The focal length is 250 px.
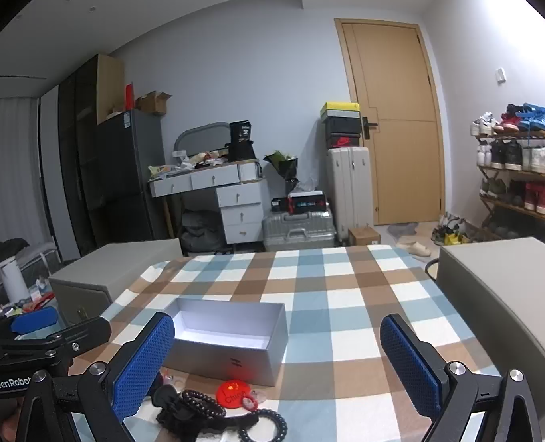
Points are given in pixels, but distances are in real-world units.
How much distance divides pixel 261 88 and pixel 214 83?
0.473 m

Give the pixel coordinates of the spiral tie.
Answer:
(263, 431)

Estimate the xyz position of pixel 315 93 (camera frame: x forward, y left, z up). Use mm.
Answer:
(2006, -381, 1175)

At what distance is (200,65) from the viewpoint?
6.739ft

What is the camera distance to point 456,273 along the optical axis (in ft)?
1.204

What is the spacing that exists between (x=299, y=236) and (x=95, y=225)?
2.146 meters

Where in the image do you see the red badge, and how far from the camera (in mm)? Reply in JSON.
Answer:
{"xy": [234, 394], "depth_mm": 231}

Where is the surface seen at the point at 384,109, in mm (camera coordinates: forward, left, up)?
(1961, -1027, 1062)

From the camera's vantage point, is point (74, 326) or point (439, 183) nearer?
point (74, 326)

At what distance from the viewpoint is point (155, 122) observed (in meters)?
2.145

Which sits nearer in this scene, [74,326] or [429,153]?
[74,326]

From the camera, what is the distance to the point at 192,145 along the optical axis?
219.1 centimetres

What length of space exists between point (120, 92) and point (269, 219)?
7.594 feet

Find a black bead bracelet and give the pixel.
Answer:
(202, 403)

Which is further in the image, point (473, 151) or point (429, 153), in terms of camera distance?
point (429, 153)

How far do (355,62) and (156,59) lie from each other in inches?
81.42

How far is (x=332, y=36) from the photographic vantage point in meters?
1.832

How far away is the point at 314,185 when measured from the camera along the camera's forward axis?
6.087ft

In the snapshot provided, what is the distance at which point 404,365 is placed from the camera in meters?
0.075

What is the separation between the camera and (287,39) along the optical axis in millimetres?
1899
